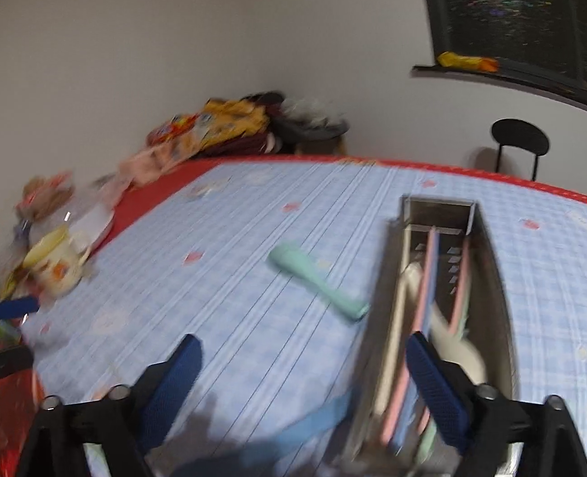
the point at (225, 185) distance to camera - 55 centimeters
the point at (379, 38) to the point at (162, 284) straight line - 121 centimeters
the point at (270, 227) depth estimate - 38 centimeters
